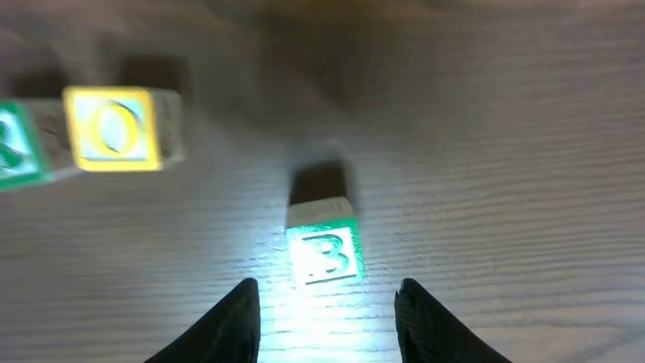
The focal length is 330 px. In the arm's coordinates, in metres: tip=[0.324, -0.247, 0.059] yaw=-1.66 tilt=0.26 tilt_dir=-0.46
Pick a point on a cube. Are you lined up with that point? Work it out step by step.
Cube: at (324, 238)
Where the gripper would land: (314, 248)
Offset right in the image: about 0.004 m
Offset up in the image: about 0.004 m
Image right, in the arm's axes = (cos(yaw), sin(yaw)) = (cos(-1.66), sin(-1.66)) = (-0.089, -0.996)
Image up, in the arm's axes = (-sin(yaw), cos(yaw)) = (0.996, -0.089)
Move = offset right * image right + offset up * image up = 0.004 * (-0.089, -0.996) + 0.004 * (0.996, -0.089) = (0.004, -0.004) m
Goal = tip + move = (0.324, -0.247) + (0.004, -0.004) = (0.328, -0.251) m
Length of the move = sqrt(0.004^2 + (-0.004)^2) = 0.006 m
Lined up (within 0.02 m)? 0.006 < 0.02, so yes
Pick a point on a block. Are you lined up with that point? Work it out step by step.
Block: at (124, 119)
Where the gripper would land: (314, 248)
Offset right in the image: about -0.067 m
Offset up in the image: about 0.049 m
Image right, in the arm's axes = (cos(yaw), sin(yaw)) = (cos(-1.66), sin(-1.66)) = (-0.089, -0.996)
Image up, in the arm's axes = (-sin(yaw), cos(yaw)) = (0.996, -0.089)
Move = offset right * image right + offset up * image up = -0.067 * (-0.089, -0.996) + 0.049 * (0.996, -0.089) = (0.055, 0.062) m
Goal = tip + move = (0.324, -0.247) + (0.055, 0.062) = (0.379, -0.185) m
Length of the move = sqrt(0.055^2 + 0.062^2) = 0.083 m
Lined up (within 0.02 m)? 0.083 >= 0.02, so no
